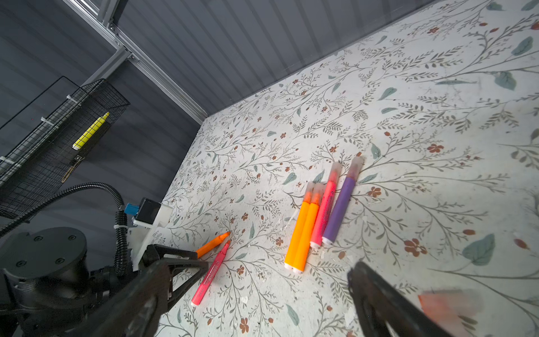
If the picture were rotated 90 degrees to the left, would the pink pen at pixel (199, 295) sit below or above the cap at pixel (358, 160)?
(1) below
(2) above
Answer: 1
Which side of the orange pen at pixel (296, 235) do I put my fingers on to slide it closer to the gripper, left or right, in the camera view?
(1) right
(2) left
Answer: 1
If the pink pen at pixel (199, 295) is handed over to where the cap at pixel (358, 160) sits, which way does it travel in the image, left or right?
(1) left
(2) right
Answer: 2
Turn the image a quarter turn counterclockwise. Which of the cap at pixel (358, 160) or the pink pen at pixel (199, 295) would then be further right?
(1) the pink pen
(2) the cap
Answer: 1
